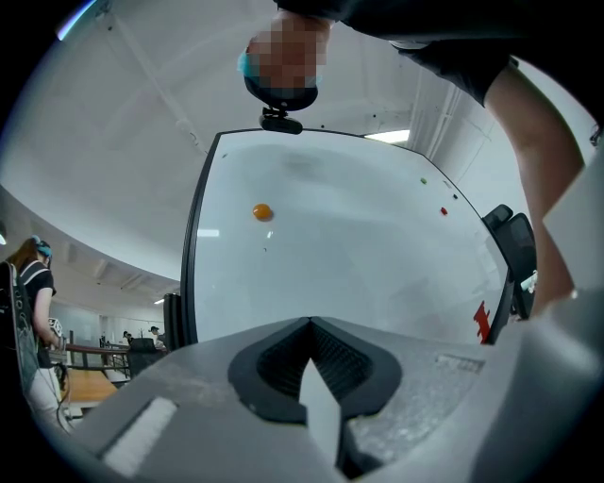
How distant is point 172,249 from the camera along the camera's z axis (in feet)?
7.57

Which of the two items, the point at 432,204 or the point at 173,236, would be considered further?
the point at 173,236

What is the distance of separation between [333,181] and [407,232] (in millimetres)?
205

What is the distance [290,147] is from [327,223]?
0.31 meters

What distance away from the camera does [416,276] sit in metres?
0.22

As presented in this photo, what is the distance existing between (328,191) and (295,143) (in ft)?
0.84

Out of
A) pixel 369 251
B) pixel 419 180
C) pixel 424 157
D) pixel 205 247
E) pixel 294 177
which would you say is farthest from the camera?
pixel 424 157

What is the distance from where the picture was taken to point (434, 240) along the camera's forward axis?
0.931ft

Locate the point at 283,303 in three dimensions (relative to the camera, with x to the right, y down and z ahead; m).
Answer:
(-0.027, 0.075, 0.172)

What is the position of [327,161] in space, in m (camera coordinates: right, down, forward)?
(0.066, -0.235, 0.371)

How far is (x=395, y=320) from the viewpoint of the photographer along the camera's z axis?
0.583ft

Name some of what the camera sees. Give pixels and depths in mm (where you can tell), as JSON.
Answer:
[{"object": "person", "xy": [43, 307]}, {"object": "board", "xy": [330, 265], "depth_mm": 208}]

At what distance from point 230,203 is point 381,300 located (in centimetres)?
30.4

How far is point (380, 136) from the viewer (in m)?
1.62

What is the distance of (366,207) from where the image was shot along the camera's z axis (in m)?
0.29

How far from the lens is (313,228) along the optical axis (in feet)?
0.78

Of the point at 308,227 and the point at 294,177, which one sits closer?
the point at 308,227

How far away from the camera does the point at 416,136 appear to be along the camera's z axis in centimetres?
204.5
